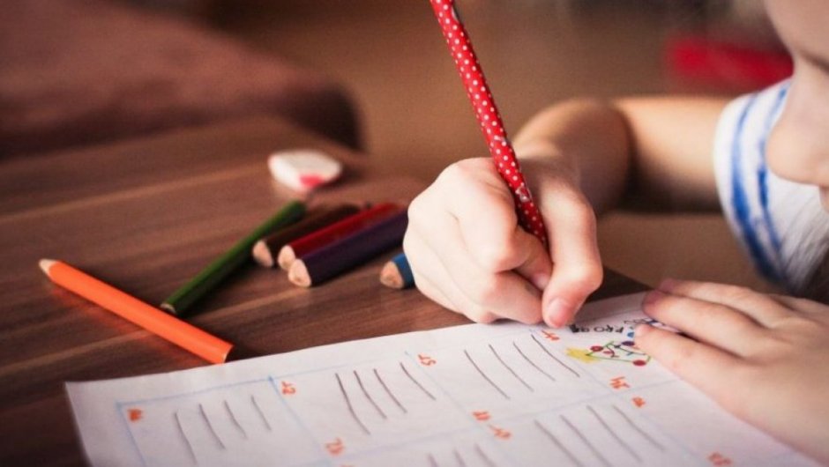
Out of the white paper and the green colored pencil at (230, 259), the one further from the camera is the green colored pencil.
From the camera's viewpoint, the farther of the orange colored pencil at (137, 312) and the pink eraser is the pink eraser.
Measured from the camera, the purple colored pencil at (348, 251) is 21 inches away.
